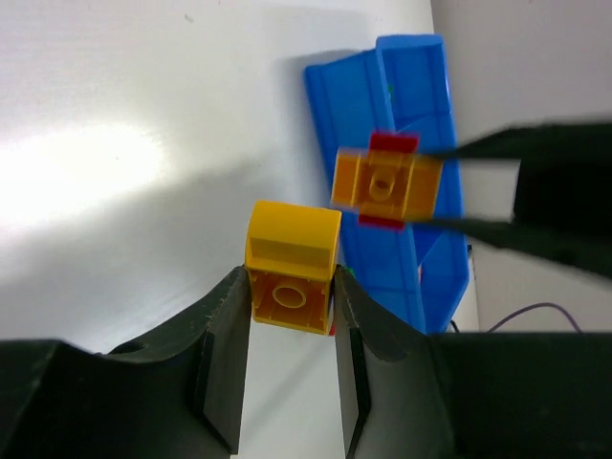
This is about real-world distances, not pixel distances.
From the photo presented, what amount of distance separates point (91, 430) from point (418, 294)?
38.4cm

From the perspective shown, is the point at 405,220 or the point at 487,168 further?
the point at 487,168

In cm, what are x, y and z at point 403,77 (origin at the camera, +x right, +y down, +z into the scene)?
(12.5, -20.2, 49.7)

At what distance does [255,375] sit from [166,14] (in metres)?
0.28

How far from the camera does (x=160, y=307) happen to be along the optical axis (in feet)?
0.82

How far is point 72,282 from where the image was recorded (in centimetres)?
20.6

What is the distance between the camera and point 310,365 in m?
0.38

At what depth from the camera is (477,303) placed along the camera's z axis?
90.0cm

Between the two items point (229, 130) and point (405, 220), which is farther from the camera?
point (229, 130)

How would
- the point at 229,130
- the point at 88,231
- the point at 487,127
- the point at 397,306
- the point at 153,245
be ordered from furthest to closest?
the point at 487,127 > the point at 397,306 > the point at 229,130 > the point at 153,245 > the point at 88,231

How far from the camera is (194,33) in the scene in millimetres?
270

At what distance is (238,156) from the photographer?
0.30m

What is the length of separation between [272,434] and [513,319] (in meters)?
0.74

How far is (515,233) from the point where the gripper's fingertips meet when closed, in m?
0.12

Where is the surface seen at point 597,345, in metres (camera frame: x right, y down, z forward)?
(0.026, 0.010, 0.033)

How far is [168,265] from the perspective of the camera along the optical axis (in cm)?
25.4

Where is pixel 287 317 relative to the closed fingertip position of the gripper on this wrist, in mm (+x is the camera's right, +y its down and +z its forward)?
(-2, 17, 3)

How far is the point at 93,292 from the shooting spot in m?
0.21

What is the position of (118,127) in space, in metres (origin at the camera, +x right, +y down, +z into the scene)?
(-0.116, -0.062, 0.226)

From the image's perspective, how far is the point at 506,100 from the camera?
70.3 cm

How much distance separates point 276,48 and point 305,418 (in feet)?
1.18

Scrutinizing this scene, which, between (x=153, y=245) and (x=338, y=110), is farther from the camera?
(x=338, y=110)

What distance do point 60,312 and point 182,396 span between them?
178 millimetres

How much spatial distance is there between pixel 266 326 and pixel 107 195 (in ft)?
0.57

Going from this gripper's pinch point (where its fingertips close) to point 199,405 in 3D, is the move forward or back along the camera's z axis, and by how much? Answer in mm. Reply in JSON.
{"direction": "back", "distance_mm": 75}

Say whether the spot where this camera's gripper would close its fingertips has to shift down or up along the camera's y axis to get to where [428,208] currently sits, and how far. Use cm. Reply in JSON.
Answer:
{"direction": "up", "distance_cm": 3.0}

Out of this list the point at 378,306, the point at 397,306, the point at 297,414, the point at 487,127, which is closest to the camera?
the point at 378,306
